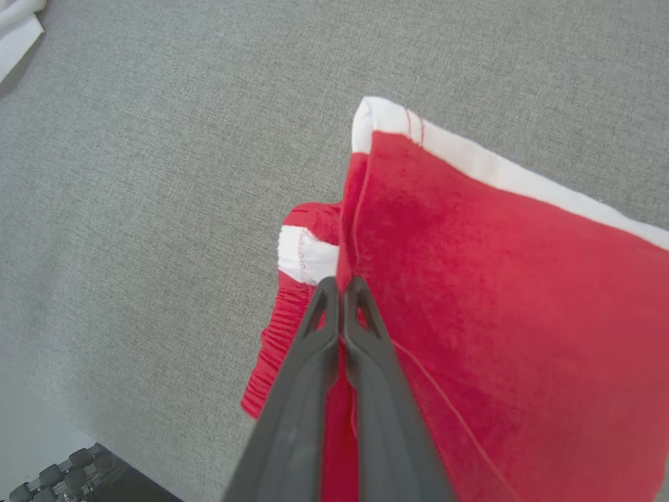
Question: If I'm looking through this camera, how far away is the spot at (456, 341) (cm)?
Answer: 15.0 centimeters

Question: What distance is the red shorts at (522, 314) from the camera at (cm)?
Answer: 15.3 centimeters

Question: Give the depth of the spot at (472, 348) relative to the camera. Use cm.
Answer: 15.2 centimeters

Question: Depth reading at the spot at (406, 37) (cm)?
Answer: 19.1 centimeters

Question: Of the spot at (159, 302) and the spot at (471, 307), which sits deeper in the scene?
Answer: The spot at (159, 302)

